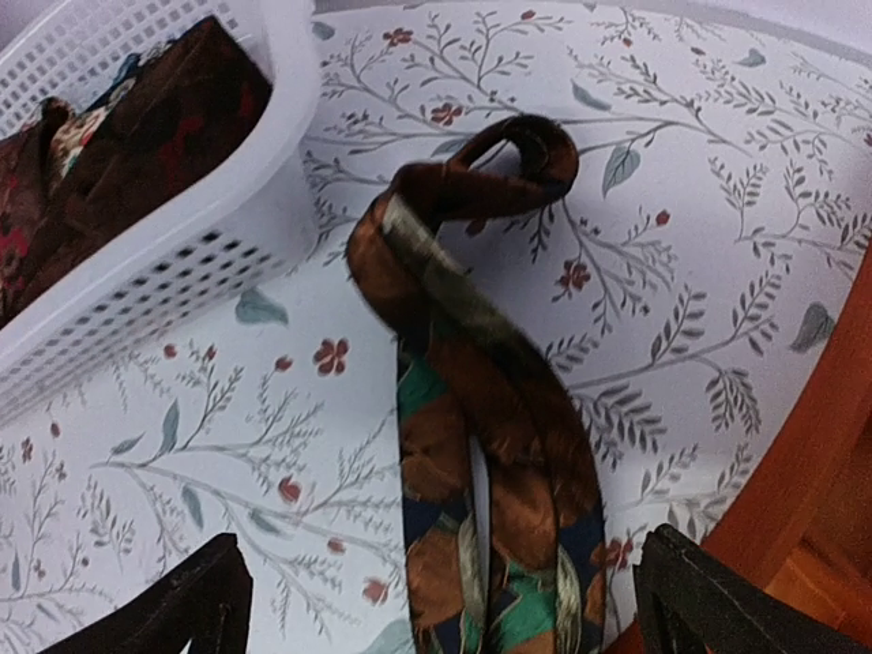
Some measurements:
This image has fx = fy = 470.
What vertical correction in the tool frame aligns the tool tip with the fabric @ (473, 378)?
Up 0.6cm.
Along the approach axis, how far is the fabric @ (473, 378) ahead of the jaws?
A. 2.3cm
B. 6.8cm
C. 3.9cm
B
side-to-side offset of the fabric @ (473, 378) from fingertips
Right 1.1cm.
